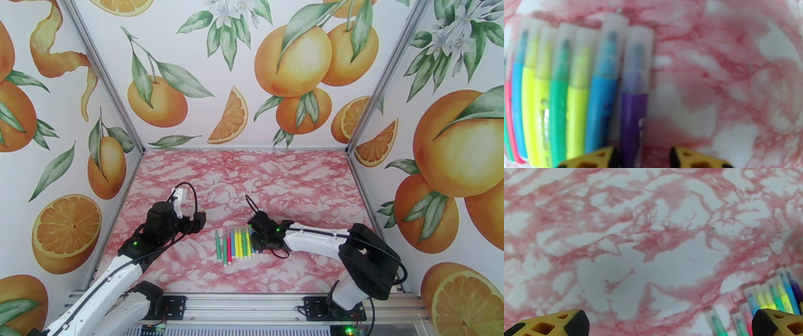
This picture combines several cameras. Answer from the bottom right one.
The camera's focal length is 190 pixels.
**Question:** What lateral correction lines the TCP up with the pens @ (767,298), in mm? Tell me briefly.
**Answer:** The lateral move that lines the hand up with the pens @ (767,298) is 146 mm right.

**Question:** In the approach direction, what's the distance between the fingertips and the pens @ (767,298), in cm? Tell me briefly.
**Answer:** To be level with the pens @ (767,298), the gripper must still advance 11.5 cm.

